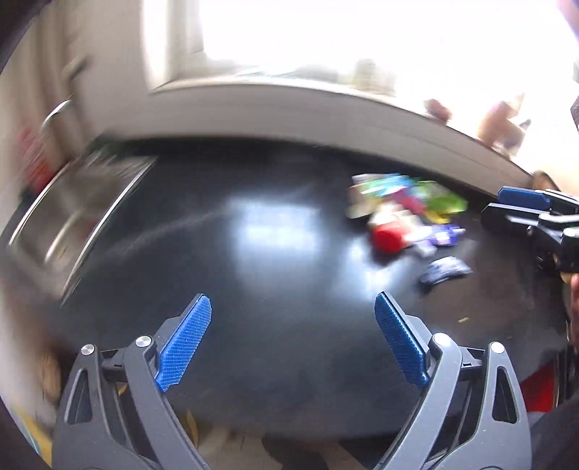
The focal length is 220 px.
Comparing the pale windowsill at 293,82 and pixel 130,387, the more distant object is the pale windowsill at 293,82.
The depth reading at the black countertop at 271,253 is 32.7 cm.
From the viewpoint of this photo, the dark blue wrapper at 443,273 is 30.4 cm away.
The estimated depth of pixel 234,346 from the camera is 23.6 cm.
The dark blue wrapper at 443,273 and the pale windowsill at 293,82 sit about 46.8 cm from each other.
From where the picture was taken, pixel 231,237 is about 33.9 cm away.
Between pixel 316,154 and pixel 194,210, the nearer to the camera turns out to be pixel 194,210.
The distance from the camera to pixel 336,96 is 38.4 cm.
